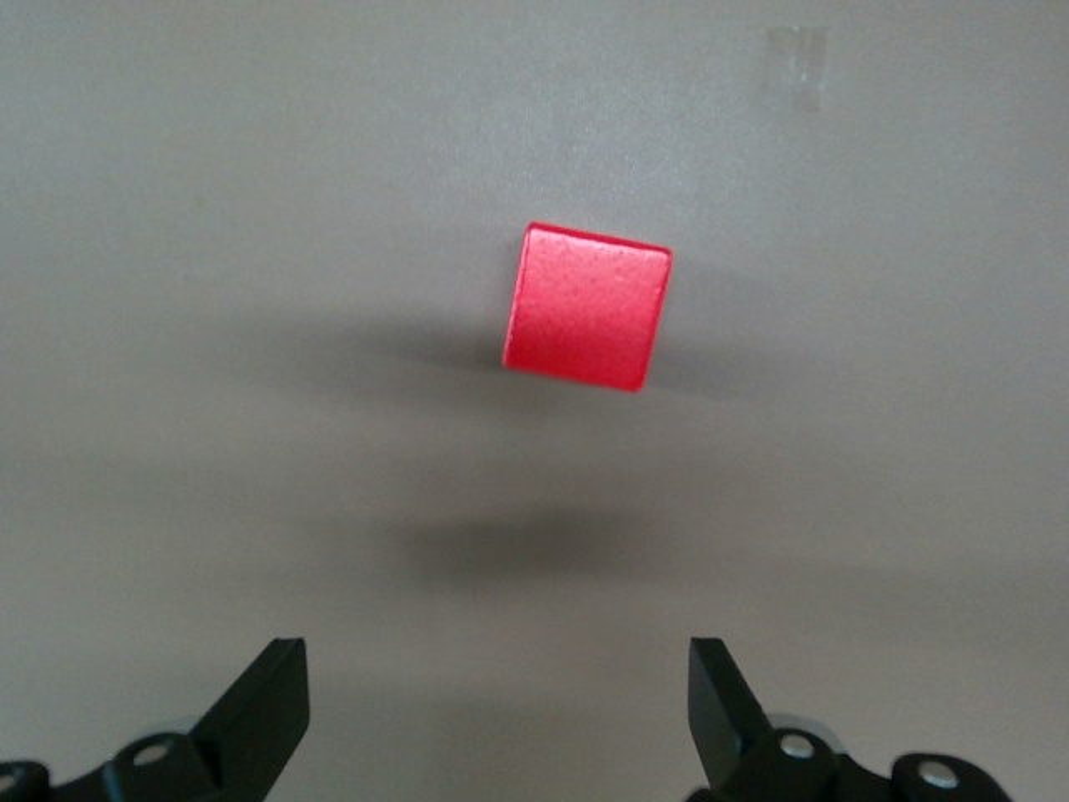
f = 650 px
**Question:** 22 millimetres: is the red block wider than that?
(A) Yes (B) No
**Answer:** A

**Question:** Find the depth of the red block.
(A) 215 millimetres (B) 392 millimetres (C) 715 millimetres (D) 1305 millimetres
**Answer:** A

